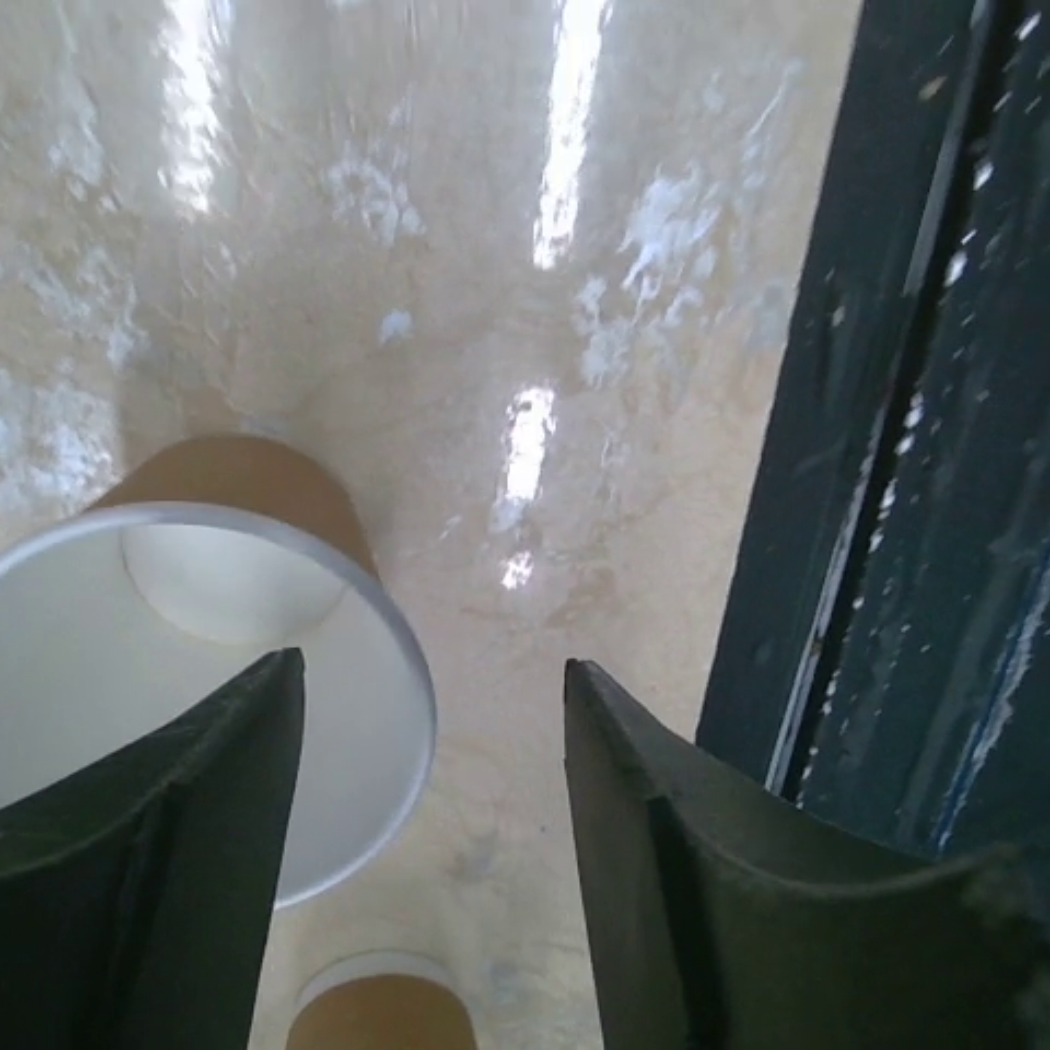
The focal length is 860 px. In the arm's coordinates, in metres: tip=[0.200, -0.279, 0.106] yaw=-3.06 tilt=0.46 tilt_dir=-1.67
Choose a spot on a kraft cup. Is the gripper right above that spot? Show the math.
Kraft cup: at (379, 1000)
Where the gripper would land: (412, 487)
Error right in the image ≈ -0.014 m
Error up in the image ≈ -0.173 m
Image right, in the arm's axes = (cos(yaw), sin(yaw)) = (cos(-3.06), sin(-3.06)) = (-0.997, -0.082)
Image up, in the arm's axes = (-sin(yaw), cos(yaw)) = (0.082, -0.997)
Move = error right × image right + error up × image up = -0.014 × (-0.997, -0.082) + (-0.173) × (0.082, -0.997) = (0.000, 0.174) m
New position = tip + move = (0.200, -0.279) + (0.000, 0.174) = (0.200, -0.105) m
Length of the move = √(0.000² + 0.174²) = 0.174 m
Lined up (within 0.02 m)? 0.174 ≥ 0.02, so no
